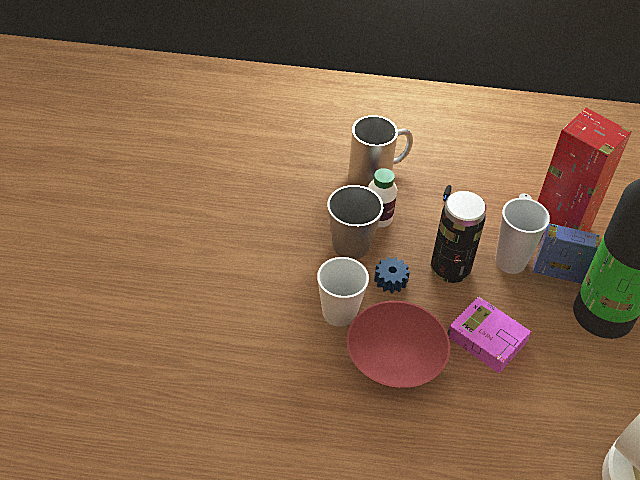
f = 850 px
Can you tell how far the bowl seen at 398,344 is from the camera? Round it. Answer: 4 feet
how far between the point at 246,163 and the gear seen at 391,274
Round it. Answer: 1 foot
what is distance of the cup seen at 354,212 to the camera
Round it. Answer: 4 feet
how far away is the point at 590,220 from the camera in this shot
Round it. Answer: 4 feet
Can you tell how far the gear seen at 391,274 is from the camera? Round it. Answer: 4 feet
